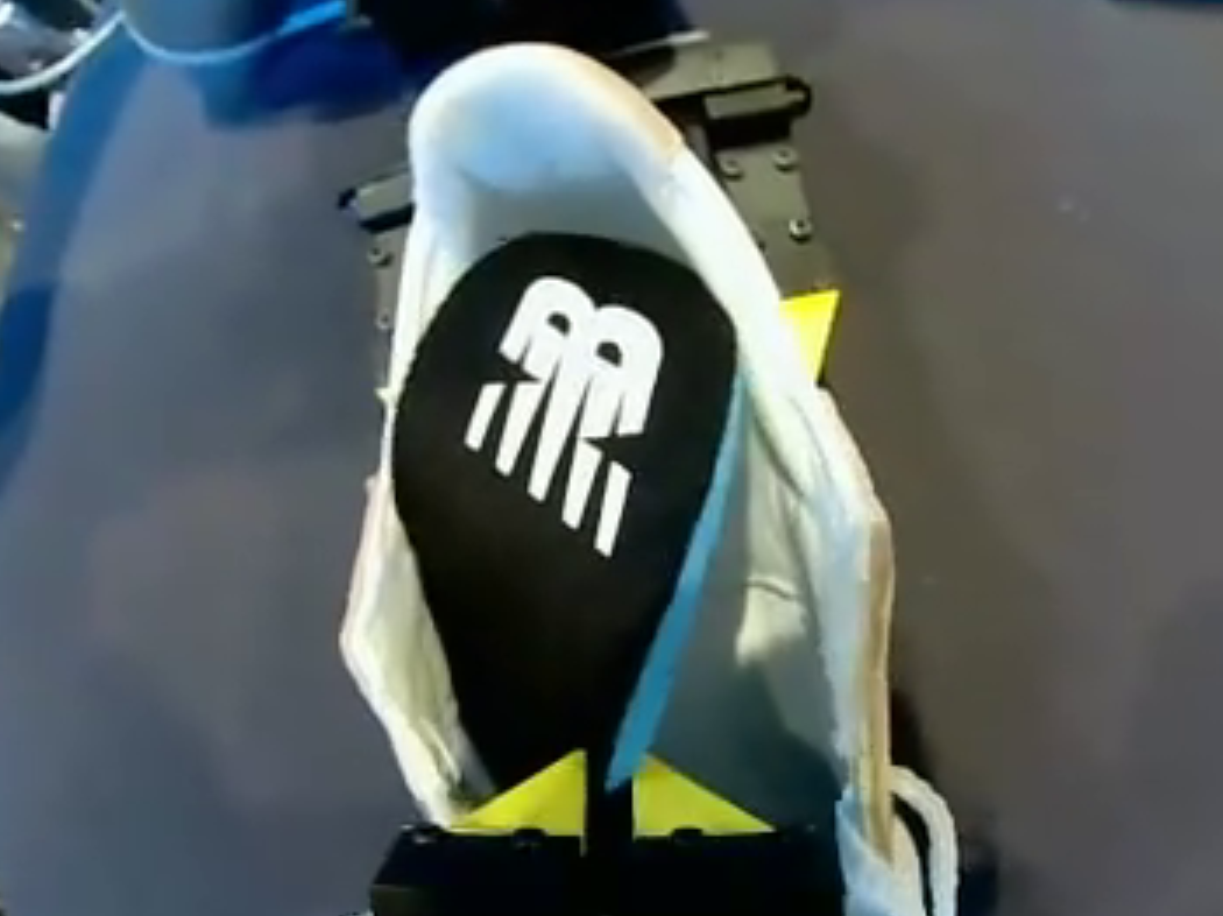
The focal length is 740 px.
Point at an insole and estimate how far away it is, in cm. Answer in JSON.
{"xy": [567, 431], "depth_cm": 11.7}
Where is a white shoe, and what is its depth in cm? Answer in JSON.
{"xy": [529, 141], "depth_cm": 13.0}
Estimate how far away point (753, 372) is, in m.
0.122
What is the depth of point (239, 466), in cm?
25.7
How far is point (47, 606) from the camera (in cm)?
26.8
